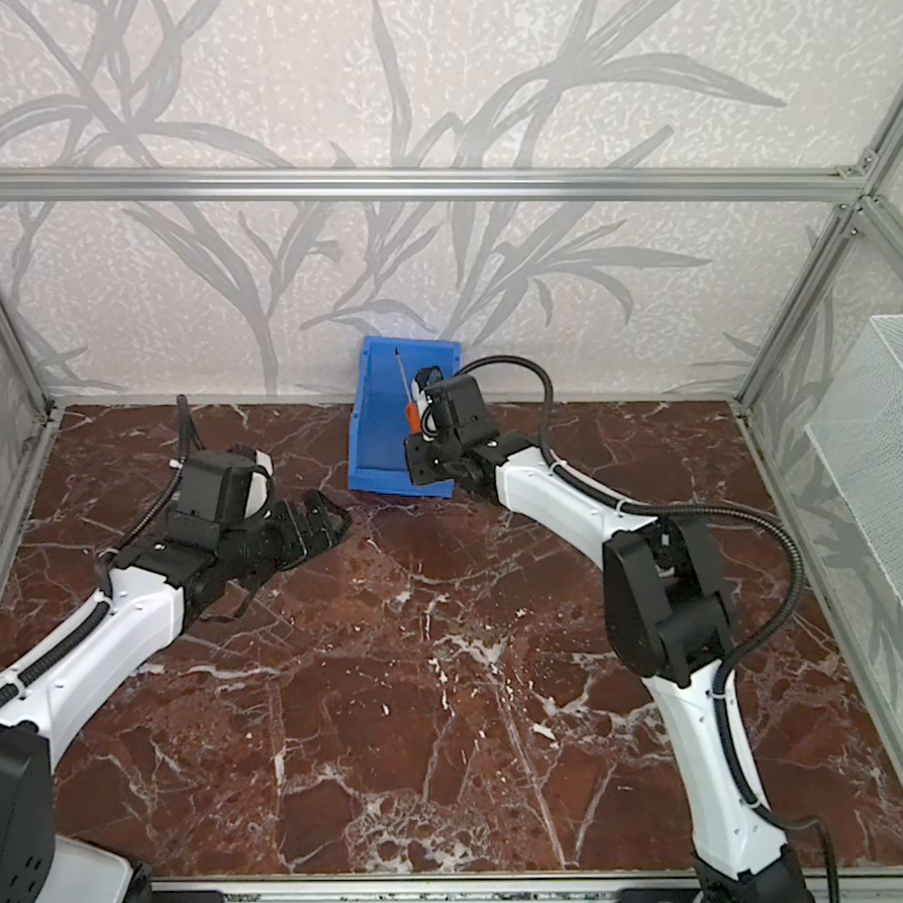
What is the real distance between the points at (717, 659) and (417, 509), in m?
0.52
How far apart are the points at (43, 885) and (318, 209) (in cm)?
83.4
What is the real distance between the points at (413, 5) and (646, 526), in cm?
62.3
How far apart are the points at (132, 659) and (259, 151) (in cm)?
67.6
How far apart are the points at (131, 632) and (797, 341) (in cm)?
107.7
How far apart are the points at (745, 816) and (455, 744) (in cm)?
32.5
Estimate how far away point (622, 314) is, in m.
1.17
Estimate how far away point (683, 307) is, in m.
1.16
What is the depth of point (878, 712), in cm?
95.2
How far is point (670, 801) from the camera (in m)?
0.84
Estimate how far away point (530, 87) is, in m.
0.90
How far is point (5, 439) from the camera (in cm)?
118.7
